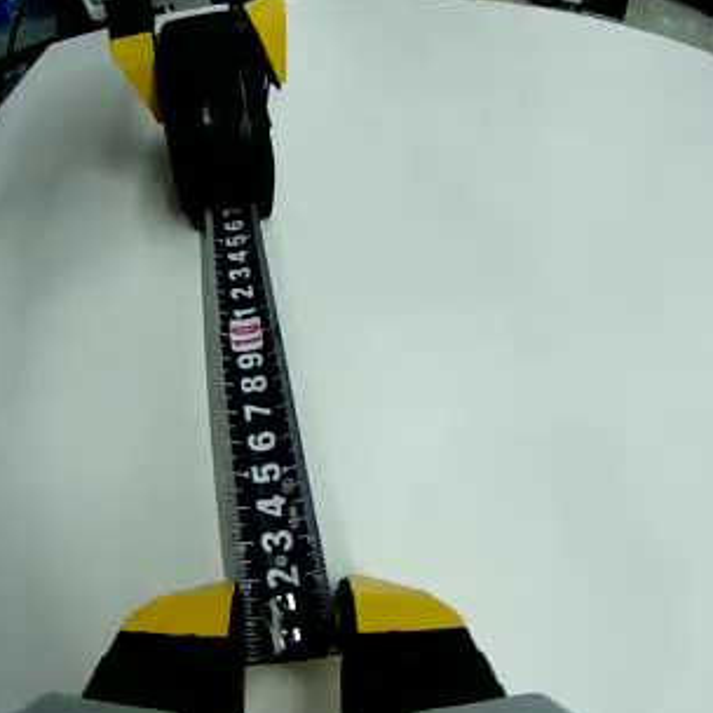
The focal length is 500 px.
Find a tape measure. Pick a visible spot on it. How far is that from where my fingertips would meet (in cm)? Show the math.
Where the fingertips would meet: pixel (311, 576), depth ≈ 12.5 cm
Tape measure: pixel (280, 573), depth ≈ 11.6 cm
Forward = object depth - fingertip depth = 11.6 - 12.5 = -0.9 cm
Right of the fingertips ≈ -0.8 cm
Down from the fingertips ≈ -0.5 cm
Straight-line distance = sqrt(forward^2 + right^2 + down^2) = sqrt((-0.9)^2 + (-0.8)^2 + (-0.5)^2) = 1.3 cm
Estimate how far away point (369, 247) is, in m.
0.208
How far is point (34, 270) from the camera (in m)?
0.211
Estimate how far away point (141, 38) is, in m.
0.191
